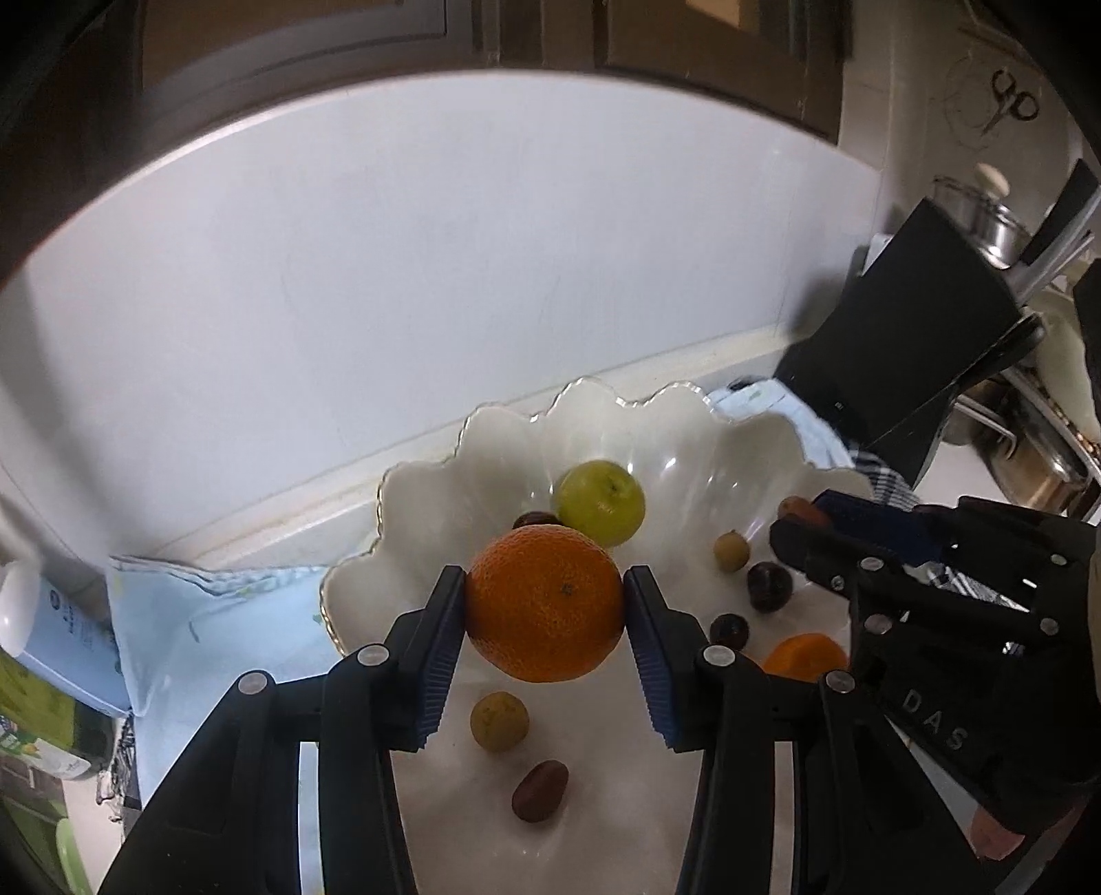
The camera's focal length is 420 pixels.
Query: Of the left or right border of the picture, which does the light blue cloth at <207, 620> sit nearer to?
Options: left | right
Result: left
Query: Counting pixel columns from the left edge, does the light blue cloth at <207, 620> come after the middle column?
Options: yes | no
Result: no
